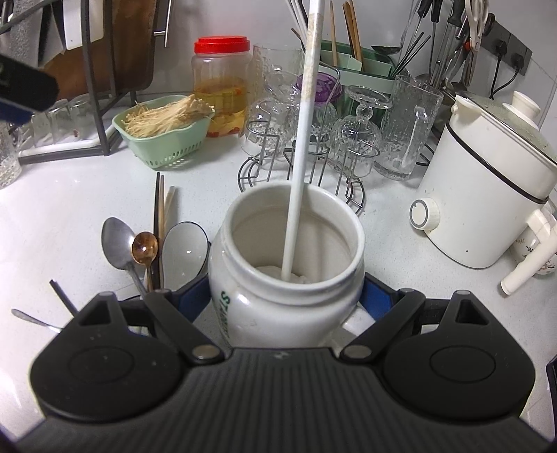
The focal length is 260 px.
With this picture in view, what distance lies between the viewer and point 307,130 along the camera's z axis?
11.3 cm

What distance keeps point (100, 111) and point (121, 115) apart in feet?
0.127

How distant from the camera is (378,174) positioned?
399 mm

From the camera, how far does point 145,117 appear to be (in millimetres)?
333

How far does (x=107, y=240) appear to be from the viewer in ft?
0.695

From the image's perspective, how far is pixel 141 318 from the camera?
76 mm

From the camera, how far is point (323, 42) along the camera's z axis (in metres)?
0.397

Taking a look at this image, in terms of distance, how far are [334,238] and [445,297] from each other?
209mm

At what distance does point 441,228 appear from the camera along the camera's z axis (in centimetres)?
27.6

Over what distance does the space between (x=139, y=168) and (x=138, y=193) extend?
6.3 cm

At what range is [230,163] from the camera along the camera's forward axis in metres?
0.371

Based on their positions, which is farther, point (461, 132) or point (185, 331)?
point (461, 132)

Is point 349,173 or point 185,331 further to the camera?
point 349,173

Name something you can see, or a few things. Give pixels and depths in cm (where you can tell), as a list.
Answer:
- white ceramic spoon (185, 247): 22.0 cm
- thin metal handle (31, 319)
- steel spoon (118, 244): 21.6 cm
- black chopstick (63, 296)
- small copper spoon (144, 247): 21.7 cm

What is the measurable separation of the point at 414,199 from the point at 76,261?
46.7 cm

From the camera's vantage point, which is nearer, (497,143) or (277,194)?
(277,194)

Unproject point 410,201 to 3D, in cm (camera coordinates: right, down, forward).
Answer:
(19.6, -2.1, 35.8)

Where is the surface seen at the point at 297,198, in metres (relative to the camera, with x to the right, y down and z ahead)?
(0.007, -0.008, 0.122)
